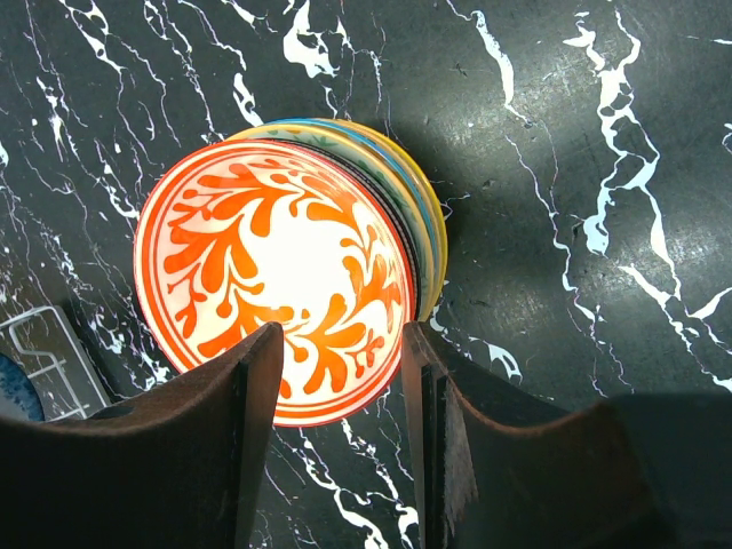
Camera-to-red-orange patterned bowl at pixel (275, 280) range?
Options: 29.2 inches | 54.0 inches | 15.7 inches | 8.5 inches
8.5 inches
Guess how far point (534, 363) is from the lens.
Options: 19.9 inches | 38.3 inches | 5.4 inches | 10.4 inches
10.4 inches
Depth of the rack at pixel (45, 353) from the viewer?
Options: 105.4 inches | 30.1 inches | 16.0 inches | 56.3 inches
16.0 inches
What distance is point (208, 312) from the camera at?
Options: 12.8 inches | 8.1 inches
8.1 inches
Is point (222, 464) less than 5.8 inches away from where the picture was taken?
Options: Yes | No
Yes
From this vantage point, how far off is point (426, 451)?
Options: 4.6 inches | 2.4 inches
4.6 inches
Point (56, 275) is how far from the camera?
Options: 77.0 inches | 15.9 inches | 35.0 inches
15.9 inches
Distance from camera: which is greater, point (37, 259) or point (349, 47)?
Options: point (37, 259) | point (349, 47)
point (37, 259)
